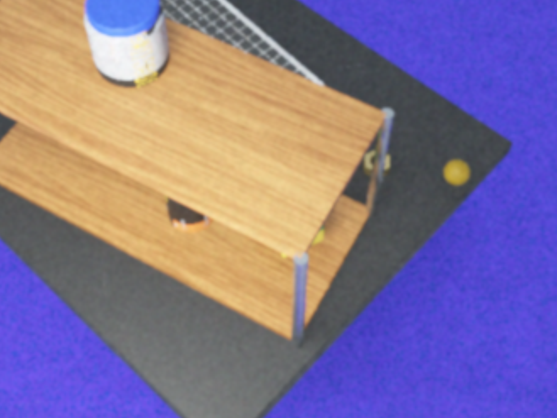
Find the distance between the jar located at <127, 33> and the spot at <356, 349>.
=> 1087 mm
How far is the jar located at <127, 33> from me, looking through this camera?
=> 966 mm
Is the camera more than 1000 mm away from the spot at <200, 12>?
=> yes
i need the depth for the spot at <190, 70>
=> 1062 mm
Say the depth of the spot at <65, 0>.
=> 1116 mm
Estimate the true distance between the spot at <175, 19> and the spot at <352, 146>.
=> 484 mm
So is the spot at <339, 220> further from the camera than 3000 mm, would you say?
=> no
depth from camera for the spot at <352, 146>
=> 1010 mm
